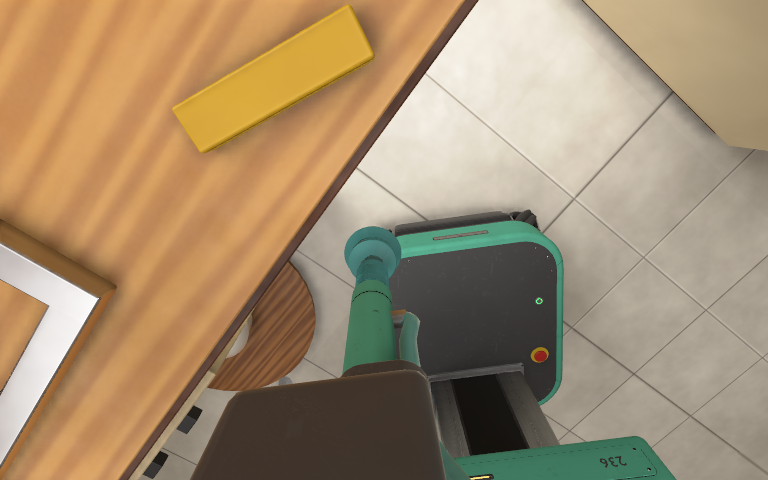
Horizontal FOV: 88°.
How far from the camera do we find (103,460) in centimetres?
31.7

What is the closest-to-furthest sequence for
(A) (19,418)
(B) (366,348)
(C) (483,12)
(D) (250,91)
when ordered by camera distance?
(B) (366,348) → (D) (250,91) → (A) (19,418) → (C) (483,12)

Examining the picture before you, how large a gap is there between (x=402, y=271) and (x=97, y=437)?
74.2 cm

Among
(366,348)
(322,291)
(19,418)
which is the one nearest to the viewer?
(366,348)

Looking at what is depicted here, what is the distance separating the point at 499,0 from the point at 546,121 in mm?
341

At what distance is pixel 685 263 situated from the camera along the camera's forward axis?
50.93 inches

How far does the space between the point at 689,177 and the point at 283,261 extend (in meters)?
1.334

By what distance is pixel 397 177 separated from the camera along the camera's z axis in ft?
3.880

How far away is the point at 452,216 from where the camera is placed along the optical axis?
4.021 feet

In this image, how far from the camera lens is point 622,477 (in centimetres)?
45.2

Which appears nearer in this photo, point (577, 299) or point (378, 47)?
point (378, 47)

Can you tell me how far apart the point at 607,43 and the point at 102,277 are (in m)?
1.255

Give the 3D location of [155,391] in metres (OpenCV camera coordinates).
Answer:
(-0.169, 0.112, 0.296)

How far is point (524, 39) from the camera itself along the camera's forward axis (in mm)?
1068

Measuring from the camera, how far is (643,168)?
3.900 feet

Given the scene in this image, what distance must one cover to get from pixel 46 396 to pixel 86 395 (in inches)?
0.91

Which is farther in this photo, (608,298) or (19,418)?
(608,298)

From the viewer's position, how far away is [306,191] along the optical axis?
0.249 meters

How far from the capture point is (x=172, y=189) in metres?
0.247

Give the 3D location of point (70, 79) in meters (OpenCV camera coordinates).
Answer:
(-0.176, -0.090, 0.226)

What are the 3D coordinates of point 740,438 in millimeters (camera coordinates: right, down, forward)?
(1369, 762, 1542)

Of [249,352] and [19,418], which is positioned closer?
[19,418]

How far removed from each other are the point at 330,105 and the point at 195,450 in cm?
168.3
